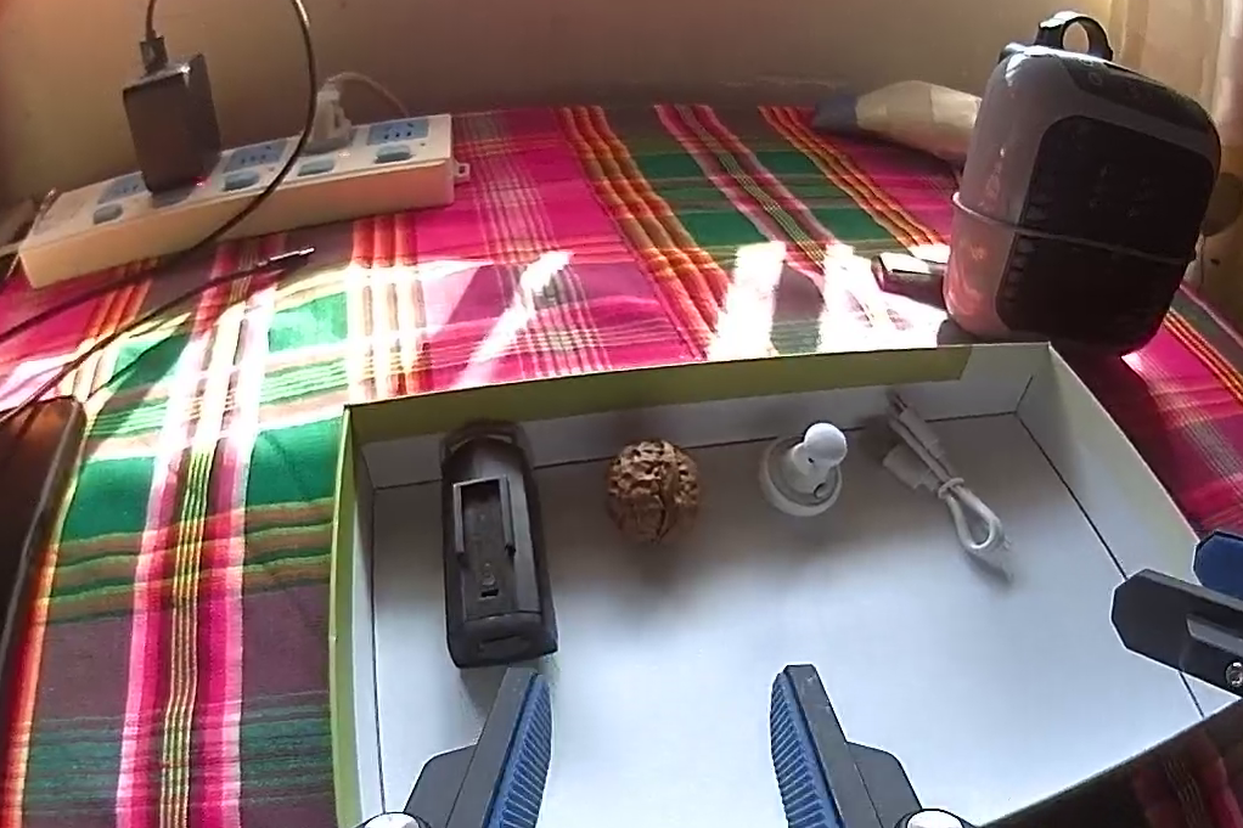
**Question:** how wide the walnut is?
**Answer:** 26 millimeters

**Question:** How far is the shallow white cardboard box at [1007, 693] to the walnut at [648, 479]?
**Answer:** 118 millimeters

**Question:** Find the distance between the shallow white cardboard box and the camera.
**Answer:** 190 millimeters

